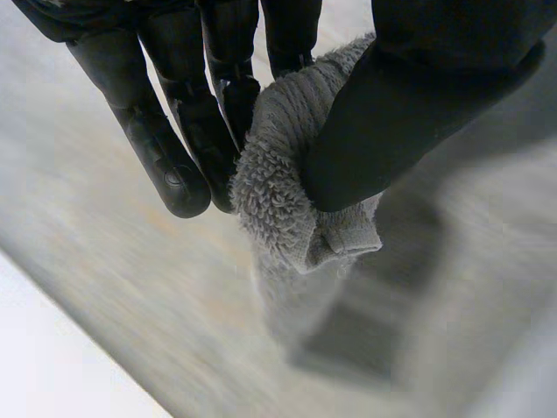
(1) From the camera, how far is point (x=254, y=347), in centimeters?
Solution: 55.1
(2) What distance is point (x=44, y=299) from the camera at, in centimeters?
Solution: 57.8
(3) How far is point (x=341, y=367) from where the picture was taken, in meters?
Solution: 0.533
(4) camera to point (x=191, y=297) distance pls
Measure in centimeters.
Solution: 57.1
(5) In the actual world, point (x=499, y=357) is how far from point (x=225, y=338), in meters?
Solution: 0.424
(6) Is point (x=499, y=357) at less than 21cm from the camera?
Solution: no
